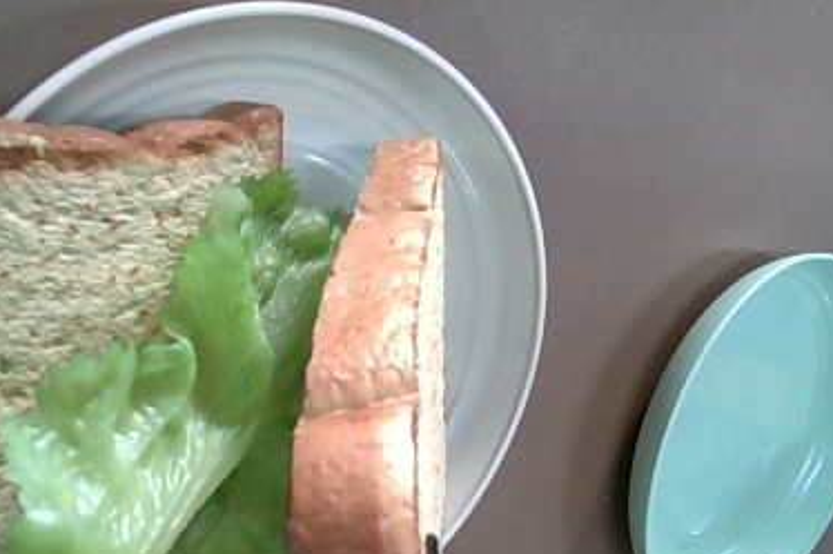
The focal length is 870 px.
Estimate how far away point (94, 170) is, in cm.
18.3
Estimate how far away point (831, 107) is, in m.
0.44
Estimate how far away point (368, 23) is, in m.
0.24
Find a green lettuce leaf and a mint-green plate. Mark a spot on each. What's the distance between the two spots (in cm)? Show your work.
Green lettuce leaf: at (134, 434), depth ≈ 17.1 cm
Mint-green plate: at (762, 403), depth ≈ 45.7 cm
Gap across the image ≈ 24.0 cm
Depth gap = 45.7 - 17.1 = 28.6 cm
Distance = √(gap across the image² + depth gap²) = √(24.0² + 28.6²) = 37.3 cm
